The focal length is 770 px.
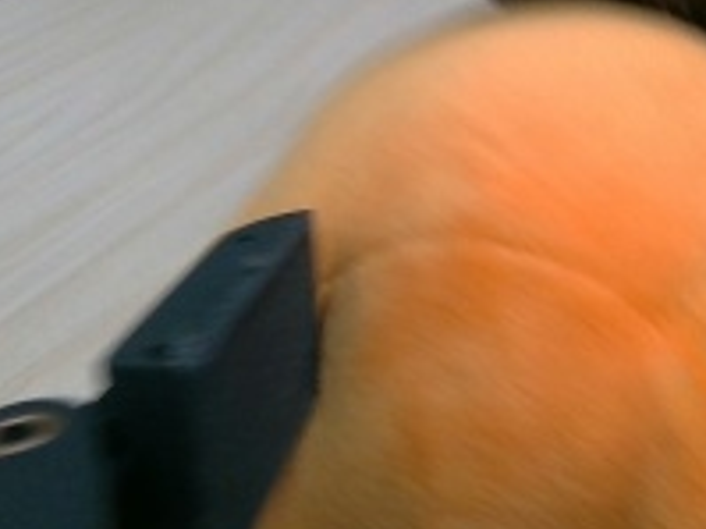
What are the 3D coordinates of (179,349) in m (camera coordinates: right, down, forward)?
(-0.014, 0.007, 0.068)

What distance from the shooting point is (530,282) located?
80 millimetres

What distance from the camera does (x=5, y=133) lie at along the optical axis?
0.322 m

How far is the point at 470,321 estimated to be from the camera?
0.265ft

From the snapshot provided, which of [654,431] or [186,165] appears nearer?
[654,431]

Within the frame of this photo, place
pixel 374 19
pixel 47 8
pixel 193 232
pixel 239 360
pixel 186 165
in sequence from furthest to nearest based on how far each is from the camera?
pixel 47 8 > pixel 374 19 > pixel 186 165 > pixel 193 232 > pixel 239 360

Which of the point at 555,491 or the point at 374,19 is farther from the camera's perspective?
the point at 374,19

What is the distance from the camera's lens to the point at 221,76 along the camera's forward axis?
341mm

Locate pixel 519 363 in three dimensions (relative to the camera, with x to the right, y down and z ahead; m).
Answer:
(0.017, 0.010, 0.077)

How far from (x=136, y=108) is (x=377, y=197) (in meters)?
0.255

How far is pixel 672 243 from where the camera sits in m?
0.081

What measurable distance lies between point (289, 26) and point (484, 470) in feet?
1.074

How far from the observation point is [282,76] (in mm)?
337

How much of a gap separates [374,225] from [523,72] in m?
0.030

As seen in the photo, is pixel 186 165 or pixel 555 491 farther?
pixel 186 165

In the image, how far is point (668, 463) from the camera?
7.3cm

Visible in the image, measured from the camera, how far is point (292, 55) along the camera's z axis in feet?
1.152

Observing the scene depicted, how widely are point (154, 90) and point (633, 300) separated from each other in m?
0.292

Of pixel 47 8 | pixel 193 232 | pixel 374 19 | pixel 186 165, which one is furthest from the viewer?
pixel 47 8

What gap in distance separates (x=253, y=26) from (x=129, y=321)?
0.191 m

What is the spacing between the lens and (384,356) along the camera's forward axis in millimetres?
85

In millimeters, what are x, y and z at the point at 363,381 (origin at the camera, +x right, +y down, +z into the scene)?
(2, 12, 85)

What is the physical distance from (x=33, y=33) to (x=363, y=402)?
0.359 metres
